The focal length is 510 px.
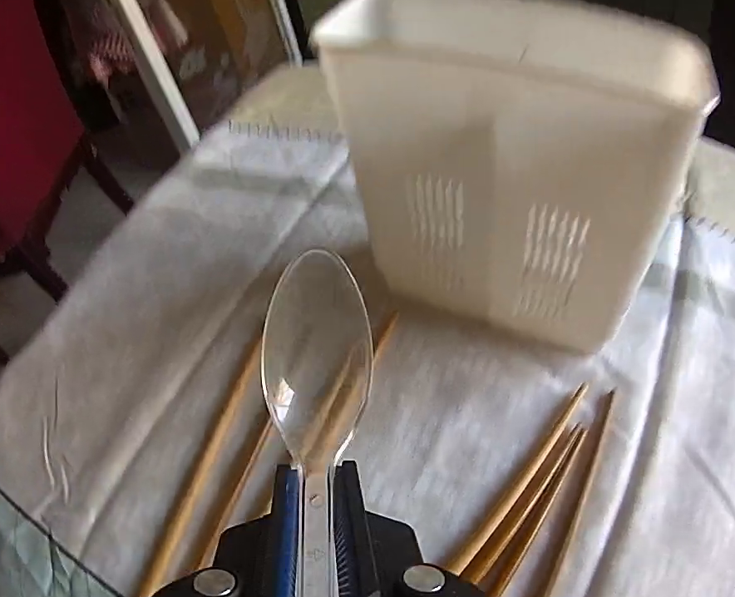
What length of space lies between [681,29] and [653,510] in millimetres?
1717

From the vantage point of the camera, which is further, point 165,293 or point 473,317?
point 165,293

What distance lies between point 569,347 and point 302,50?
166.2cm

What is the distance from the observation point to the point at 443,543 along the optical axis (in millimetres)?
205

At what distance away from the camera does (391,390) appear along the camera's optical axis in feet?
0.835

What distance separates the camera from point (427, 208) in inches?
9.12

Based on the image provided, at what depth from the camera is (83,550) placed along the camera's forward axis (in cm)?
21.7

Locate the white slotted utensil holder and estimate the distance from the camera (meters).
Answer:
(512,160), 0.194 meters

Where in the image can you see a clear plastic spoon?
(313,343)

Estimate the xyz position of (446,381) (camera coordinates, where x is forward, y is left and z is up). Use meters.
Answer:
(0.253, -0.040, -0.041)

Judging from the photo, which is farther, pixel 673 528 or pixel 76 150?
pixel 76 150

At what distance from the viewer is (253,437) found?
24.8 cm

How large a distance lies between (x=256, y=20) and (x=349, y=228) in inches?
48.97

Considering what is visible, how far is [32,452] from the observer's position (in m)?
0.259

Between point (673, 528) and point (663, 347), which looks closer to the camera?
point (673, 528)

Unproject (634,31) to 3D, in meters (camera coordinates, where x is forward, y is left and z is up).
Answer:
(0.166, -0.110, 0.110)

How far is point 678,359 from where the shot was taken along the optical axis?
0.239 metres

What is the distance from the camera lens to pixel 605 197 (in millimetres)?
187

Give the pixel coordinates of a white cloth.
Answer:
[727, 477]

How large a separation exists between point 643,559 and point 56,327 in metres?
0.386
